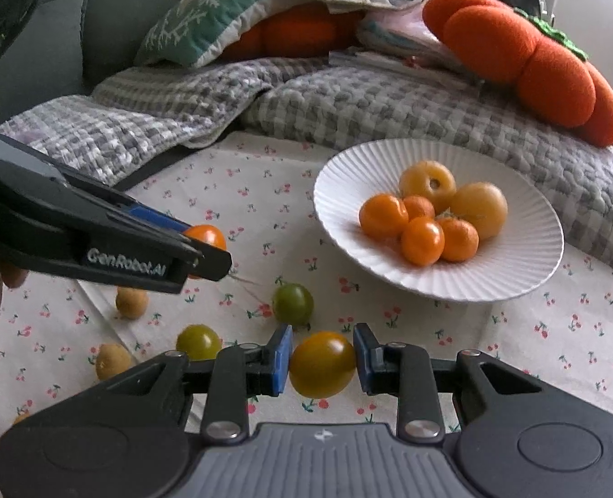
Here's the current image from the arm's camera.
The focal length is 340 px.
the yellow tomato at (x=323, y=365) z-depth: 12.2cm
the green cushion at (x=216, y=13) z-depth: 43.5cm
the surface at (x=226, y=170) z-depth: 37.4cm
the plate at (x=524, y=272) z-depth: 20.0cm
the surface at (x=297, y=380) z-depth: 12.5cm
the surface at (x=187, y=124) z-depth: 40.6cm
